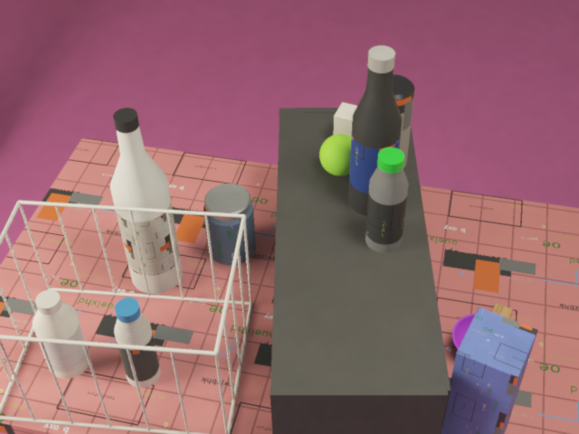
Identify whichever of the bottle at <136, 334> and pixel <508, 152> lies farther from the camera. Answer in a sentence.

Of the pair the bottle at <136, 334> and pixel <508, 152>, the one farther out is pixel <508, 152>.

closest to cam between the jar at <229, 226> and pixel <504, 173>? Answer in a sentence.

Measured from the camera, the closer of the jar at <229, 226> and pixel <504, 173> is the jar at <229, 226>.

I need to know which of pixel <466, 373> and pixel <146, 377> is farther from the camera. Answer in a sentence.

Between pixel <466, 373> and pixel <146, 377>, the more distant from the lens is pixel <146, 377>.

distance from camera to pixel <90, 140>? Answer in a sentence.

The scene depth at pixel <90, 140> is 1460 mm.

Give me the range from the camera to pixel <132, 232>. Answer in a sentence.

The scene depth at pixel <132, 232> is 1119 mm.

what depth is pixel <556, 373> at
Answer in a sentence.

Pixel <556, 373> sits 1096 mm from the camera.

